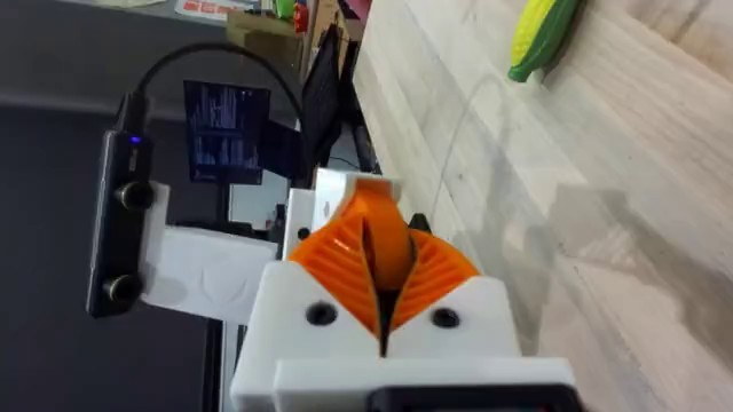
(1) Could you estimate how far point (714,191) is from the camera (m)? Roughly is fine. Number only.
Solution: 0.21
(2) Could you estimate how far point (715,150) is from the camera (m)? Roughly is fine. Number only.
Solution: 0.21
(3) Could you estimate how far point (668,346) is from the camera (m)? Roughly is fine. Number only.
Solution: 0.23
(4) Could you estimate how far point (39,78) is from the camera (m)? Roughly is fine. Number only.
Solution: 2.90
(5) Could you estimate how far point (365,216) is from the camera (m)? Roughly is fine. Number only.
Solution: 0.18
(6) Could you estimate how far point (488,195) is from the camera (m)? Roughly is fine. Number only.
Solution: 0.39
